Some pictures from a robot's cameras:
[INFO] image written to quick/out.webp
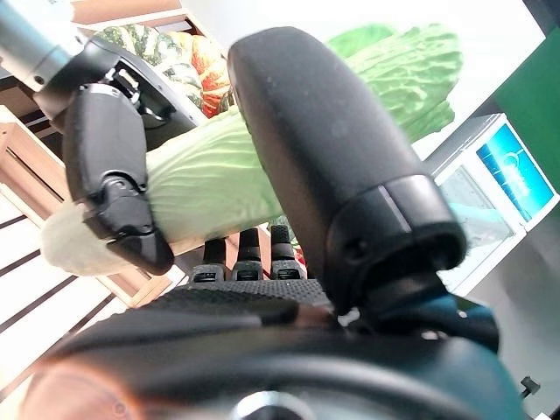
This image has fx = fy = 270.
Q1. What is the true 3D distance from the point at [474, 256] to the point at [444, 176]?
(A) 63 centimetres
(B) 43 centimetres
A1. B

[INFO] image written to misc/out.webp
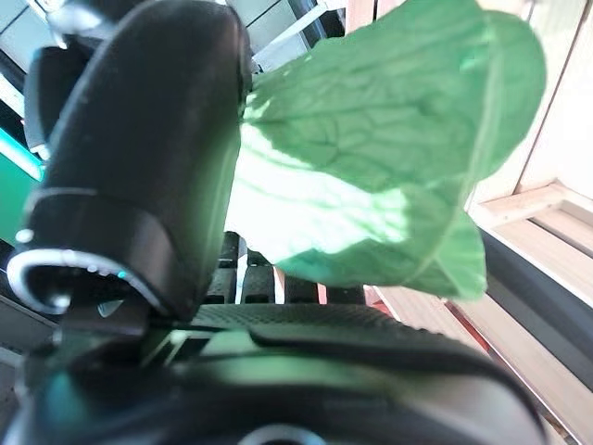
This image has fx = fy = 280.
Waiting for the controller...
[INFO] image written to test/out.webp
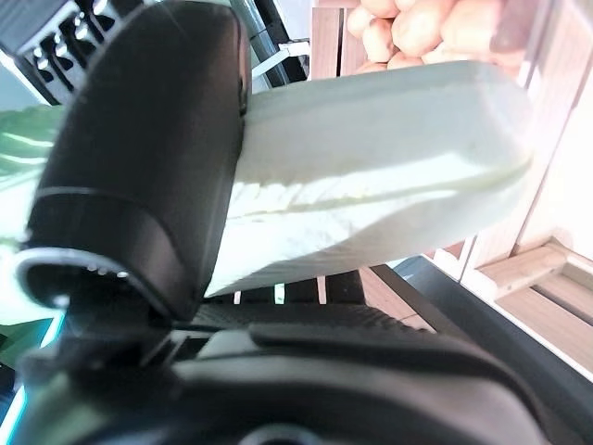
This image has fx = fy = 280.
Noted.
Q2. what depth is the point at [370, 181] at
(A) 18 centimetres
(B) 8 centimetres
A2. B

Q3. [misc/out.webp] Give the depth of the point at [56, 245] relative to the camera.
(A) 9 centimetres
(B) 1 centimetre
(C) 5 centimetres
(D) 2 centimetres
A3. C

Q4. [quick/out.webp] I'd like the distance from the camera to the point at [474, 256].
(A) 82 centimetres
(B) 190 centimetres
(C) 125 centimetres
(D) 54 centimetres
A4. C

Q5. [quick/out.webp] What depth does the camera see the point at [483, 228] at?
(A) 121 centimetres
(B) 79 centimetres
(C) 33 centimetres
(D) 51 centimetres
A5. A

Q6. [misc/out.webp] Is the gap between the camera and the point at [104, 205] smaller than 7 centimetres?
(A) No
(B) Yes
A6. B

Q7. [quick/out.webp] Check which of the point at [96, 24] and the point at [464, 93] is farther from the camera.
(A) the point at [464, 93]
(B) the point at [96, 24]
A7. A

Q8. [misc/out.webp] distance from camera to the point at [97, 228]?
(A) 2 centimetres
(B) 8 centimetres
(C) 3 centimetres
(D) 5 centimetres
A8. D

